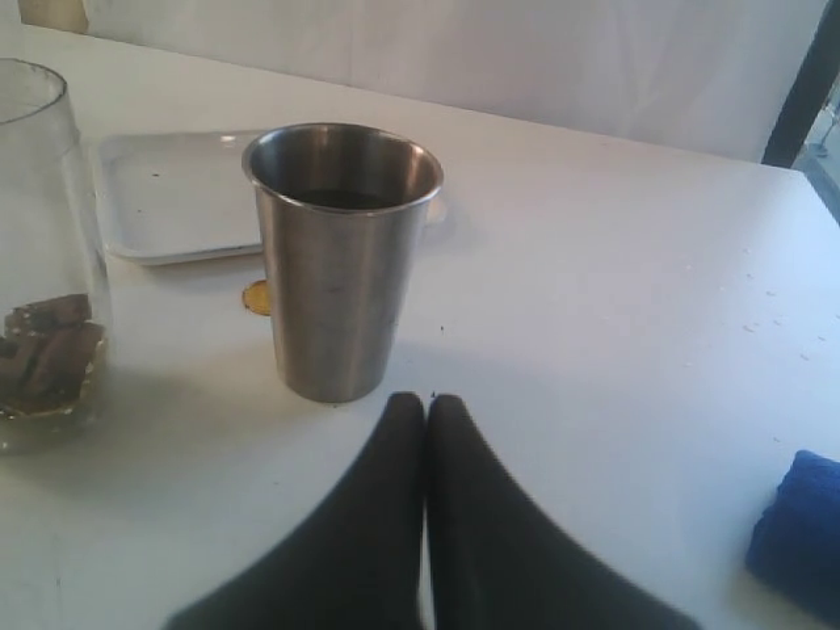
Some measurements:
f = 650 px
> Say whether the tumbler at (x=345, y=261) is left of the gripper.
Yes.
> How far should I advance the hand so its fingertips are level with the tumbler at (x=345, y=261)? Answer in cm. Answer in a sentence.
Moving straight along its axis, the tool tip reaches the level of the tumbler at (x=345, y=261) after 15.4cm.
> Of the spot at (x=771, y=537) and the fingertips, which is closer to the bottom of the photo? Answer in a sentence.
The spot at (x=771, y=537) is nearer the bottom of the photo than the fingertips.
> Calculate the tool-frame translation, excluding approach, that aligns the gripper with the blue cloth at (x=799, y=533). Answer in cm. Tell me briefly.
The gripper should go 16.1cm right and 12.0cm down.
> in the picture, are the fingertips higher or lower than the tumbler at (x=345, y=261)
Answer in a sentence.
The fingertips are lower in the picture.
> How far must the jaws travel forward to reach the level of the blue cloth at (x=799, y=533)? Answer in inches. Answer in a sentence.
Moving straight along its axis, the tool tip reaches the level of the blue cloth at (x=799, y=533) after 4.7in.
